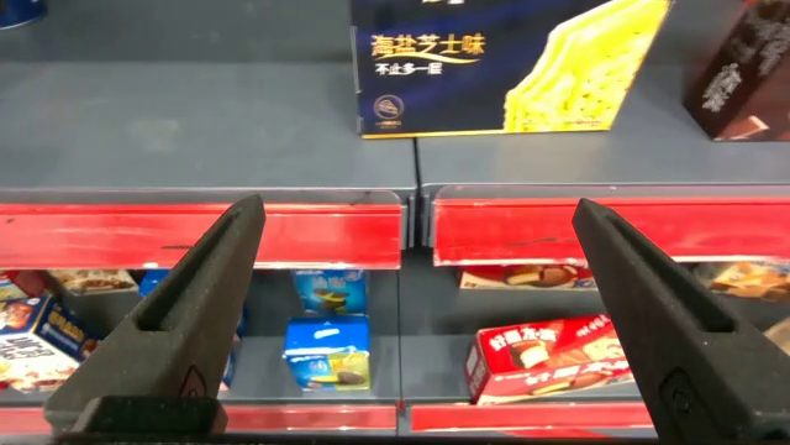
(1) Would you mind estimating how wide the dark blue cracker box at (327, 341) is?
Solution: 9.3 centimetres.
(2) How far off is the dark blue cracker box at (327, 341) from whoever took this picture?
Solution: 45.3 centimetres.
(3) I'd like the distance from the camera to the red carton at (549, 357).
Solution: 46.2 centimetres.
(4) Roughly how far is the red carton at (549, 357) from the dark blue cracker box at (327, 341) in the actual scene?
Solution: 25.5 centimetres.
